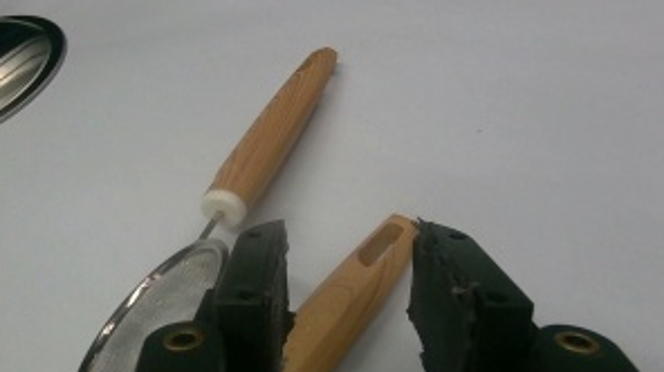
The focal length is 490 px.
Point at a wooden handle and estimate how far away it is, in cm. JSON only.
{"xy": [247, 169], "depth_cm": 19.1}
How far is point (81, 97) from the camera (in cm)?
28.8
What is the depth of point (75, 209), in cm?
23.3
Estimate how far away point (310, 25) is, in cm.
29.2
